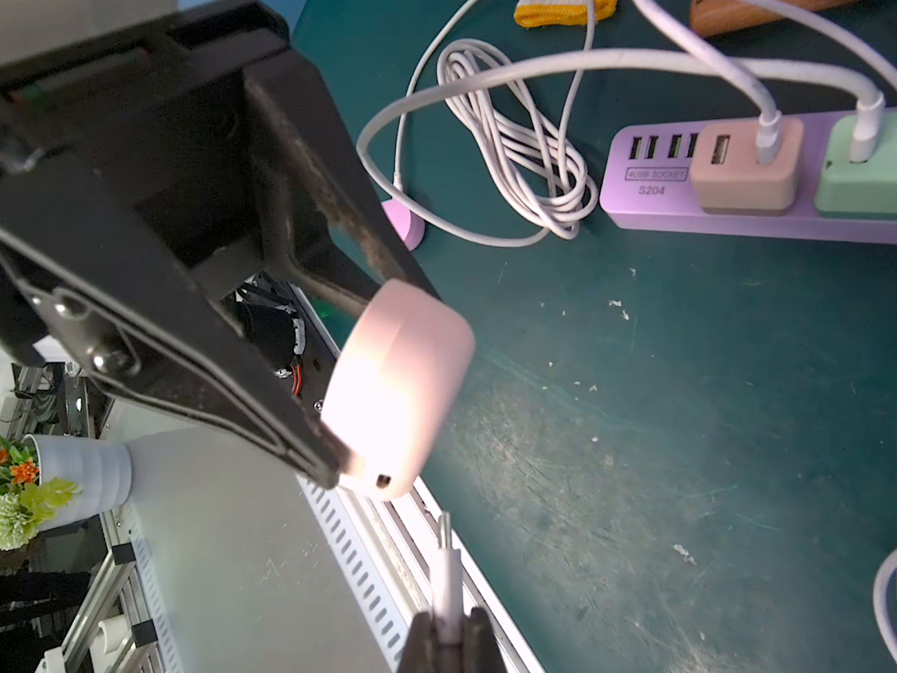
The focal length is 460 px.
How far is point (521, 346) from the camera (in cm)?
34.9
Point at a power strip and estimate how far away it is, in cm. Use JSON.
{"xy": [651, 190], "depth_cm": 27.0}
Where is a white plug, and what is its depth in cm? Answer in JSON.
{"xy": [444, 557], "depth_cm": 9.3}
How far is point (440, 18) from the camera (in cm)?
41.4
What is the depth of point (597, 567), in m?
0.306
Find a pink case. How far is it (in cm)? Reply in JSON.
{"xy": [397, 391], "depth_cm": 9.7}
